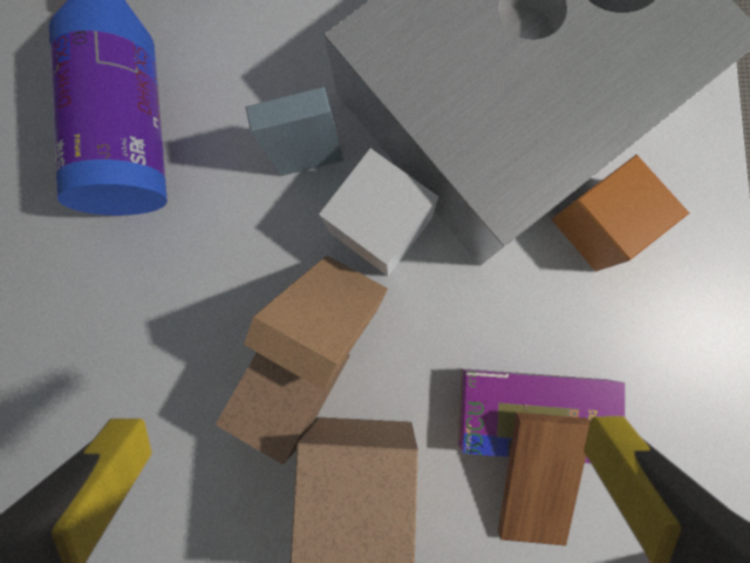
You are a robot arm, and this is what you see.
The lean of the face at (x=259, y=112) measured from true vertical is 90 deg.
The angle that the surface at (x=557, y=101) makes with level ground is 0 deg.
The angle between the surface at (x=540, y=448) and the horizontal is 24 deg.
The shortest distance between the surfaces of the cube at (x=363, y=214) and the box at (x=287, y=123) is 24 mm.
